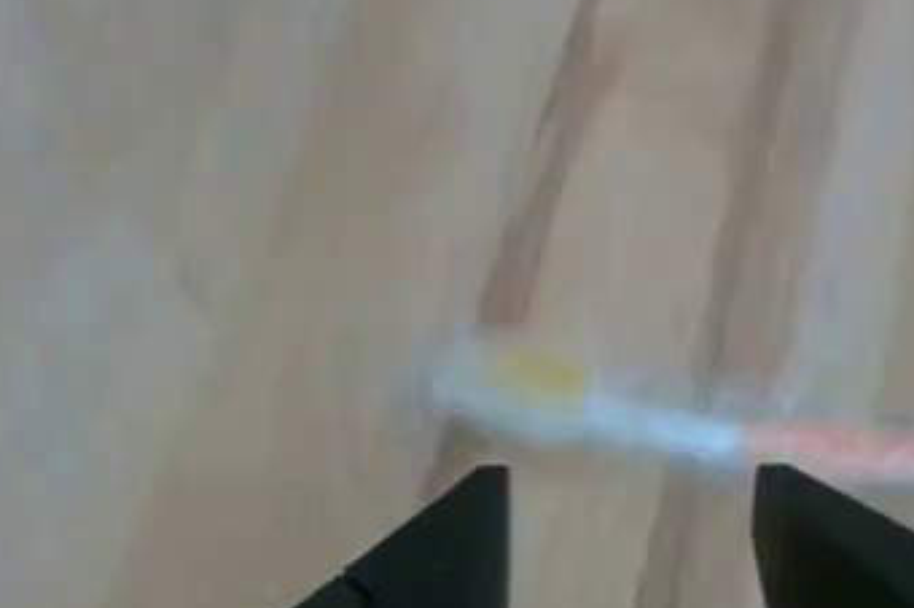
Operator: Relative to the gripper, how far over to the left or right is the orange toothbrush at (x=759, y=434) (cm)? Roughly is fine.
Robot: Right 4 cm.
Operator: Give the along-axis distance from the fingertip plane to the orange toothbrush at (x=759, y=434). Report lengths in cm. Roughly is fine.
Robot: 8 cm.
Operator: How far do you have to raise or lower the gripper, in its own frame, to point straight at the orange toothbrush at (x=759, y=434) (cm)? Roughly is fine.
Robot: Down 3 cm.
